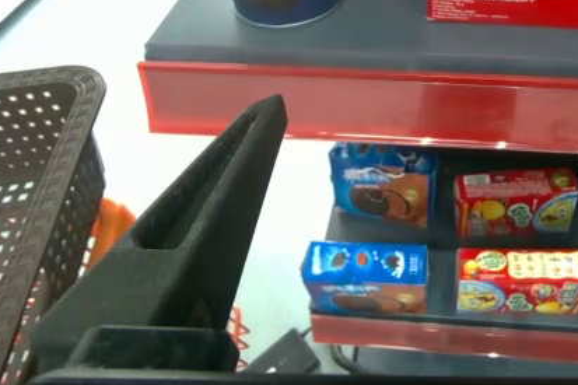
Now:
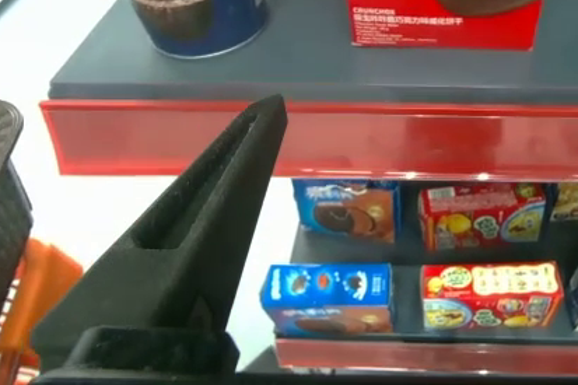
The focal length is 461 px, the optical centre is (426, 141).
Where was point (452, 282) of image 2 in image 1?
[488, 265]
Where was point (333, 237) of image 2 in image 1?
[367, 219]
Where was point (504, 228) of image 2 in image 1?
[537, 217]
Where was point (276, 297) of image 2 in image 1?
[316, 272]
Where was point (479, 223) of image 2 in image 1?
[513, 210]
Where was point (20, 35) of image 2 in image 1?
[56, 20]
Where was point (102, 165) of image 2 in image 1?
[189, 124]
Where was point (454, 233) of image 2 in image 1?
[487, 219]
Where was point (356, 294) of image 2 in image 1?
[394, 273]
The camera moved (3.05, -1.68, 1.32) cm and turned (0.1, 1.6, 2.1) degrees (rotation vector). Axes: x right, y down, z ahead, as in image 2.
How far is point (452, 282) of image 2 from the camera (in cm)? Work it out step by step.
Match in image 1: (488, 265)
Lens distortion: small
Corrected for the turn = (488, 265) rotated by (-0.1, -1.6, -2.1) degrees = (479, 263)
Shift in x = 479 - 452 = 27 px
Pixels from centre = 479 - 426 = 53 px
Depth = (focal length × move right - pixels from centre × move ahead) / shift = (461 × 3.05 - 53 × 1.32) / 27 = (1406.05 - 69.96) / 27 = 1336.09 / 27 = 49.5 cm
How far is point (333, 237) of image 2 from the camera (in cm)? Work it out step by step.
Match in image 1: (367, 219)
Lens distortion: small
Corrected for the turn = (367, 219) rotated by (-0.1, -1.6, -2.1) degrees = (357, 222)
Shift in x = 357 - 333 = 24 px
Pixels from centre = 357 - 426 = -69 px
Depth = (focal length × move right - pixels from centre × move ahead) / shift = (461 × 3.05 - (-69) × 1.32) / 24 = (1406.05 - (-91.08)) / 24 = 1497.13 / 24 = 62.4 cm
